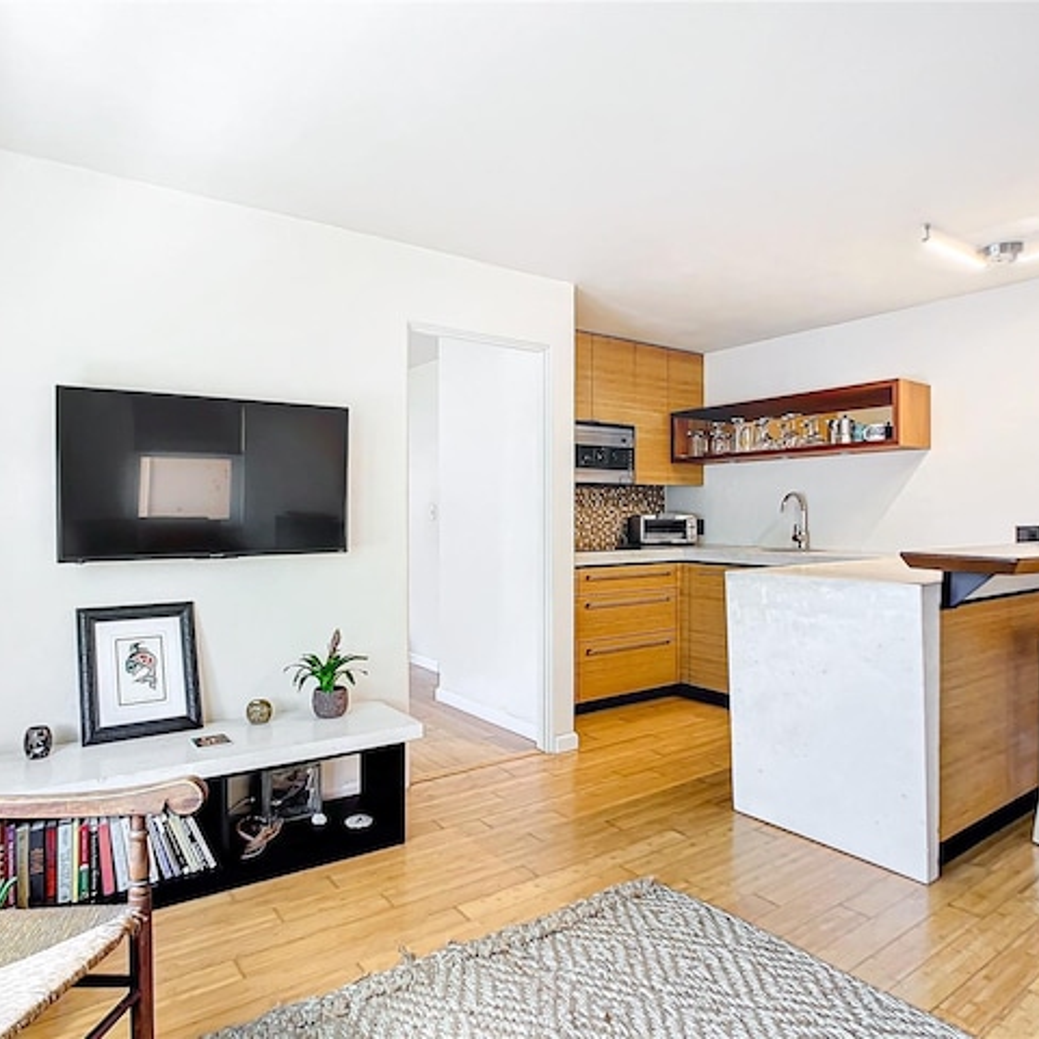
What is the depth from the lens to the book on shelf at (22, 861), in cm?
211.1
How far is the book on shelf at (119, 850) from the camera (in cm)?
224.6
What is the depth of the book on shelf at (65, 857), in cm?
217.4
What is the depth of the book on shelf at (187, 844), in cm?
235.9
